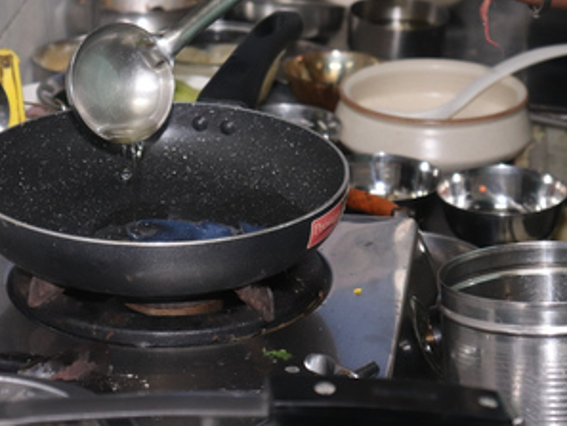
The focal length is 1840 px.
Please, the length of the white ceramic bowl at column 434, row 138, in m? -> 0.156 m
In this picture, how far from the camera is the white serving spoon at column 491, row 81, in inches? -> 59.5 in
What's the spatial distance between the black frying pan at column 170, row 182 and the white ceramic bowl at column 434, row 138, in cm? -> 31.2 cm
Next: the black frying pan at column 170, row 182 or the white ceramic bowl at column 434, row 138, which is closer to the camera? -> The black frying pan
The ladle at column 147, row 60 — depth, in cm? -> 120.6 cm
